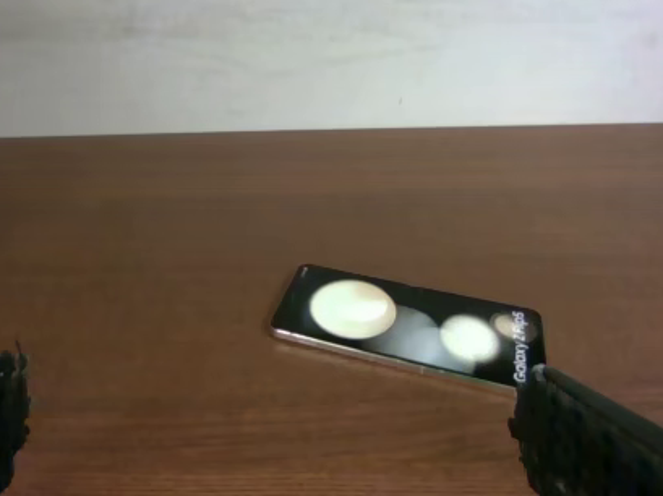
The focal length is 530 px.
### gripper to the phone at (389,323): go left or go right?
right

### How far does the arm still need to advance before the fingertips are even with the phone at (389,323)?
approx. 0.200 m

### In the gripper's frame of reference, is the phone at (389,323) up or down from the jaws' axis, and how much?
down 0.145 m

